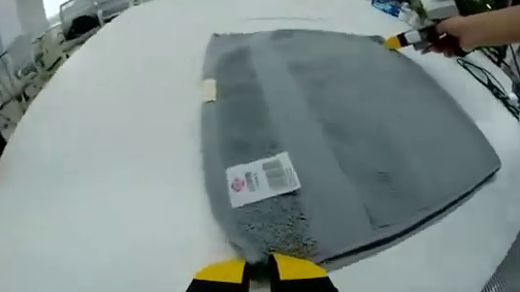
longest extent of the white barcode label at [263, 180]: 5 cm
the grey towel at [359, 129] depth value: 18 cm
sensor-to-white table at [101, 186] distance: 15 cm
the white barcode label at [263, 180] depth: 15 cm
the small tag at [208, 90] distance from lens: 22 cm
